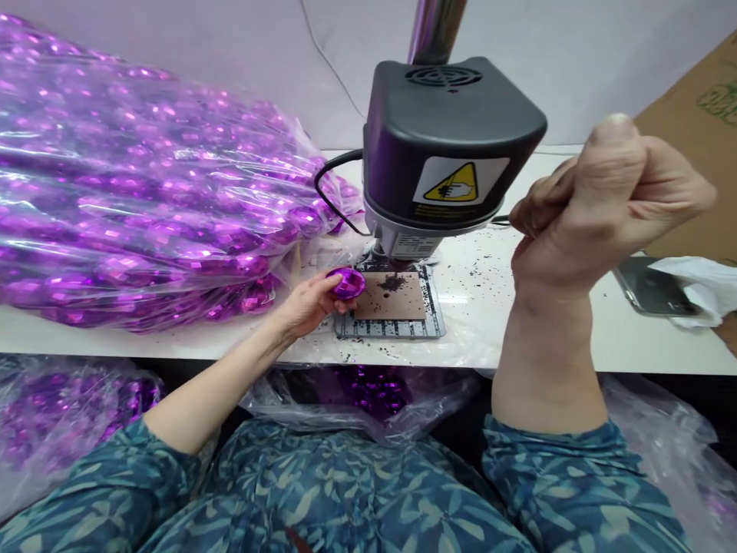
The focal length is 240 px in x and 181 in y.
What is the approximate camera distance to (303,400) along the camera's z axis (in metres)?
0.434

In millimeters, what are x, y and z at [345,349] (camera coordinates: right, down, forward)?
(-39, 154, 386)

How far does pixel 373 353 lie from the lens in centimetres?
38.4

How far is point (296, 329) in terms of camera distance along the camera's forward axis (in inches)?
11.80

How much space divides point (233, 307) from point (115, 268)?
16.9 cm

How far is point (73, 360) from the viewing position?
72.8 centimetres

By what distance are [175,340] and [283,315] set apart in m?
0.263

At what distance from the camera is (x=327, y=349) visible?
382mm

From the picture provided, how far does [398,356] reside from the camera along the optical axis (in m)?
0.385

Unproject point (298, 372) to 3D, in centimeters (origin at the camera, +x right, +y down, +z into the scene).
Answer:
(-14.9, 26.7, 49.3)

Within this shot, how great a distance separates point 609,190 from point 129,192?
0.503 metres

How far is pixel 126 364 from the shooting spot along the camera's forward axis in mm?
741

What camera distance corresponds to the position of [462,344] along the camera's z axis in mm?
401

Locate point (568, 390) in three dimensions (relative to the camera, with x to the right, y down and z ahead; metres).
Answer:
(0.157, 0.121, 0.215)

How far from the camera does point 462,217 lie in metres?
0.154
